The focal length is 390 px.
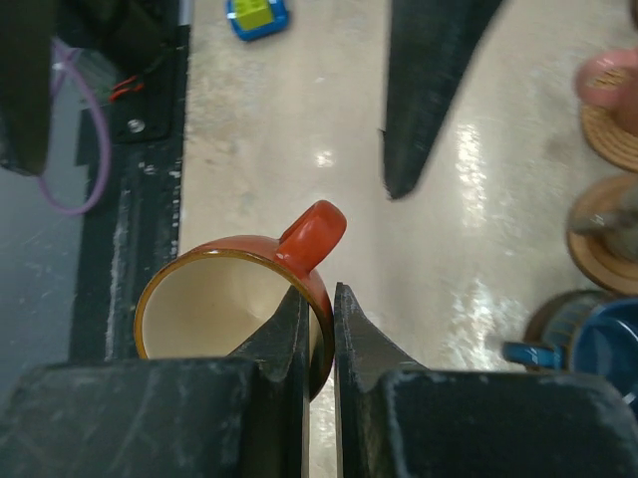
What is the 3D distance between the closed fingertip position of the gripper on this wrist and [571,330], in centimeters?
16.6

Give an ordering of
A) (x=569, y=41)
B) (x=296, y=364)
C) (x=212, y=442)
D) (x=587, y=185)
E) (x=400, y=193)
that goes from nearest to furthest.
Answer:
(x=212, y=442), (x=296, y=364), (x=400, y=193), (x=587, y=185), (x=569, y=41)

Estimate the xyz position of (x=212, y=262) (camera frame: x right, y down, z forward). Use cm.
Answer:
(-4.2, 0.6, 14.3)

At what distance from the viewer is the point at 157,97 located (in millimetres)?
404

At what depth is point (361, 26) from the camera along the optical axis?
0.37 metres

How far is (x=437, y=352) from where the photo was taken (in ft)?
0.99

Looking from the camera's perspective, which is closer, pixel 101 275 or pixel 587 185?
pixel 587 185

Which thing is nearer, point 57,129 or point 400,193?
point 400,193

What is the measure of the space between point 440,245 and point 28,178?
1.461 feet

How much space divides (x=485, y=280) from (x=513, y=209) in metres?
0.06

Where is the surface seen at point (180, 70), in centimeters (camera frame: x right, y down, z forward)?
(-15.5, -18.6, 41.2)

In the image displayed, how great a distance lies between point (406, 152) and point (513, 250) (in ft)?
0.79

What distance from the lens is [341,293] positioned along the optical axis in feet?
0.43

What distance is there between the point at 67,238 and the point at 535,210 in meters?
0.44

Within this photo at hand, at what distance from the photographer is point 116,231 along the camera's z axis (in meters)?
0.39

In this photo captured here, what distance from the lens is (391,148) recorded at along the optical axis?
0.10 metres

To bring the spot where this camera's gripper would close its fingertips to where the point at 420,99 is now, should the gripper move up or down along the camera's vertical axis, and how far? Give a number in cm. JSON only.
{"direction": "up", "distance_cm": 5.1}

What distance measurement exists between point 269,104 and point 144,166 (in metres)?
0.14

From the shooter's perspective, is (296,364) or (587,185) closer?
(296,364)

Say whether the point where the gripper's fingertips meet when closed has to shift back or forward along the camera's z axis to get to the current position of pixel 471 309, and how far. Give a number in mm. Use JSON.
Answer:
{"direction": "forward", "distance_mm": 151}

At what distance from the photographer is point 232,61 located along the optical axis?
0.40m

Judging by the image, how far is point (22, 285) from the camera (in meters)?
0.41

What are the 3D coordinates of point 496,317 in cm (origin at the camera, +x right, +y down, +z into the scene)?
(12.8, 5.4, 29.5)

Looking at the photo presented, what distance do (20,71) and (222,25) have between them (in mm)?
381

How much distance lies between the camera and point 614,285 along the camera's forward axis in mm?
273

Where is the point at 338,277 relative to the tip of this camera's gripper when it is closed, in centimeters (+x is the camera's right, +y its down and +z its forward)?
(1.1, 0.9, 18.2)

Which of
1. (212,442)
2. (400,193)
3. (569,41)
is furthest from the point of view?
(569,41)
